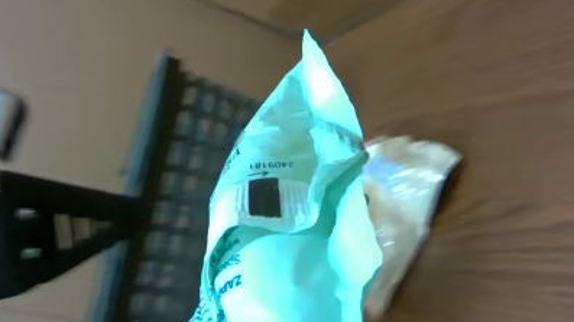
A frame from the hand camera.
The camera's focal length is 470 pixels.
> Who's farther from the camera here, point (109, 42) or point (378, 169)?
point (109, 42)
> Who's farther from the camera here, point (295, 292) or point (417, 140)?
point (417, 140)
> Who's farther from the camera here, point (294, 28) or point (531, 272)?
point (294, 28)
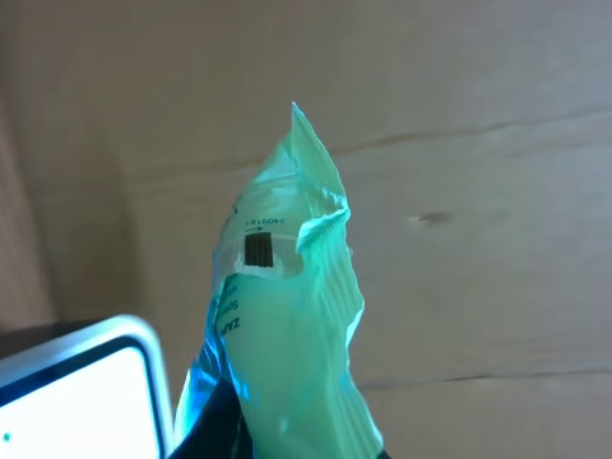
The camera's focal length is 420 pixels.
> Who's farther from the camera here, point (74, 325) or point (371, 84)?
point (371, 84)
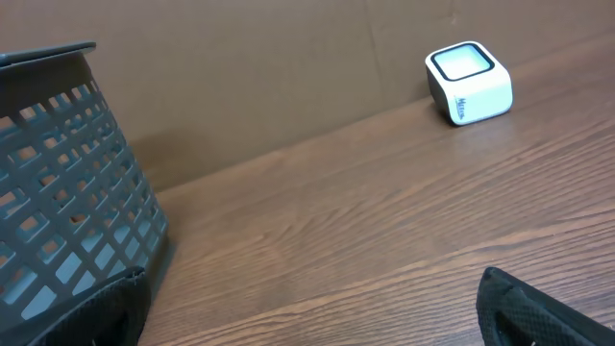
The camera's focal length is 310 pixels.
> Who's farther from the camera here, point (332, 303) or point (377, 227)?
point (377, 227)
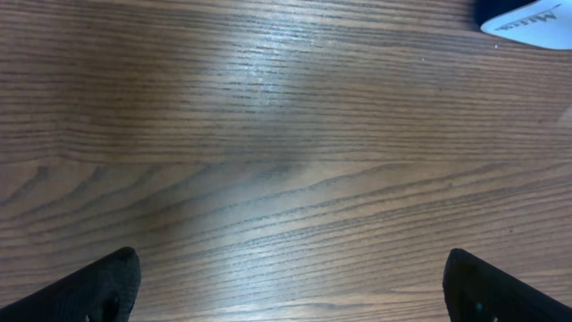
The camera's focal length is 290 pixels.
> Who's farther from the camera here, point (256, 155) or point (502, 256)?
point (502, 256)
